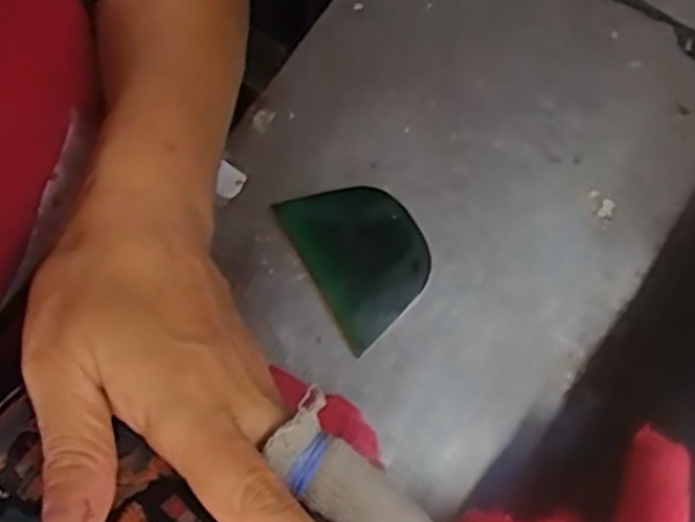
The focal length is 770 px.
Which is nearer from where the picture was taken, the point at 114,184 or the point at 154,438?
the point at 154,438

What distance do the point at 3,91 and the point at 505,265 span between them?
0.234 metres

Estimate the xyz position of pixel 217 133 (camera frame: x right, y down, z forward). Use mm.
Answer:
(-51, -50, 305)

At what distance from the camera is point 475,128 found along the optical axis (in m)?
0.400

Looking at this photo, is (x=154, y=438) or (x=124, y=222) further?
(x=124, y=222)

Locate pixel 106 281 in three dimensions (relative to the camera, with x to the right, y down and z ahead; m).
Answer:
(-0.074, 0.006, 0.237)

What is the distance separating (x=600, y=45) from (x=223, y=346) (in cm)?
28.4

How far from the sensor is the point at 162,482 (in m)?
0.228

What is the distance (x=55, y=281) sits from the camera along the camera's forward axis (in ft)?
0.791

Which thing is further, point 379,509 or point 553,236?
point 553,236

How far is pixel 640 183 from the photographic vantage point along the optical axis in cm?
39.4

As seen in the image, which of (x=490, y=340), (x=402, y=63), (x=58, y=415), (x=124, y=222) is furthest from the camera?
(x=402, y=63)

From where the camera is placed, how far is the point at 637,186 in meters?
0.393

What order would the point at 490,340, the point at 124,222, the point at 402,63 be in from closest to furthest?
1. the point at 124,222
2. the point at 490,340
3. the point at 402,63

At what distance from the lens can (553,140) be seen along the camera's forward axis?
1.304 ft

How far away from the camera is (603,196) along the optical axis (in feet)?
1.272

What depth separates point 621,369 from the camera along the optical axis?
362 mm

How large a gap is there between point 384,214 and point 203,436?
0.183 metres

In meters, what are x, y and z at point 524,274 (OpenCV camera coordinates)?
(0.087, 0.007, 0.378)

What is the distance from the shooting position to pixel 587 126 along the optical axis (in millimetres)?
401

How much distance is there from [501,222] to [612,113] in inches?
3.46

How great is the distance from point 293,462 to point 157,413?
0.141 feet

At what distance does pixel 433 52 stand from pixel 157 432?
0.268 m
